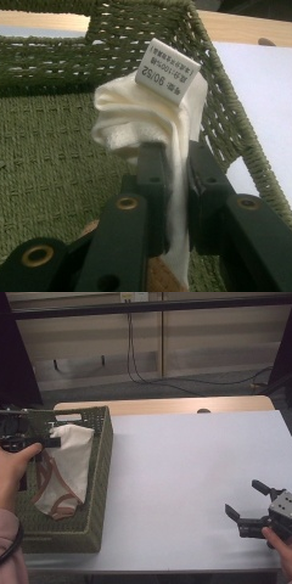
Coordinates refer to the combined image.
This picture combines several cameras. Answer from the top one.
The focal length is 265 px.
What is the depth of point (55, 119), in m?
0.263
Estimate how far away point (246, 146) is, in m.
0.188
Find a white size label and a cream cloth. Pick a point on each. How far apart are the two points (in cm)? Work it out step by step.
White size label: pixel (167, 71), depth ≈ 10.1 cm
Cream cloth: pixel (143, 114), depth ≈ 10.9 cm
Difference across the image ≈ 1.8 cm
Depth difference = 10.9 - 10.1 = 0.8 cm
Total distance = √(difference across the image² + depth difference²) = √(1.8² + 0.8²) = 2.0 cm
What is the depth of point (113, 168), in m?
0.261
